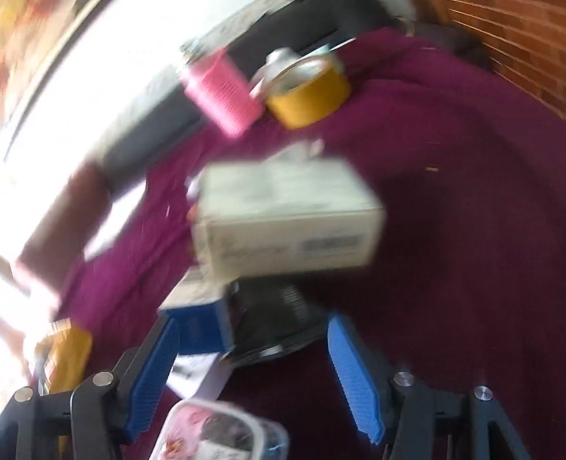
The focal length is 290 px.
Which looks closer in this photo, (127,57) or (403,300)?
(403,300)

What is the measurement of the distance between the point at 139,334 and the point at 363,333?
0.904ft

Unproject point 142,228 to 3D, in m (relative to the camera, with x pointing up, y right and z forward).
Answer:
(0.007, -0.284, 0.542)

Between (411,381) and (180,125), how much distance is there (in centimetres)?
157.1

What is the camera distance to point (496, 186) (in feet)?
0.594

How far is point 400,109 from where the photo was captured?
1.028ft

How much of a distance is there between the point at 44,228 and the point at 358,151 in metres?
1.635

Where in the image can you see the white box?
[290,221]

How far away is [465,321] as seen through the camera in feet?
0.470

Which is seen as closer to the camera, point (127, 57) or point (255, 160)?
point (255, 160)

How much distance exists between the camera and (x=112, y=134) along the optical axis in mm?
1605

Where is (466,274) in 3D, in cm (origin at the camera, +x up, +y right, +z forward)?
(-2.7, 12.0, 16.1)

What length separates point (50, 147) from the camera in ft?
5.123

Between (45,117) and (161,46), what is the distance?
986mm

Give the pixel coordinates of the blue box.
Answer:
[201, 321]

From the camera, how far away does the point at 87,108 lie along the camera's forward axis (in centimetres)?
145.2

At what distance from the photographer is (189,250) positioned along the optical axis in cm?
37.3

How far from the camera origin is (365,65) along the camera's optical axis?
45.0 centimetres

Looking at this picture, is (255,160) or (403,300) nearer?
(403,300)
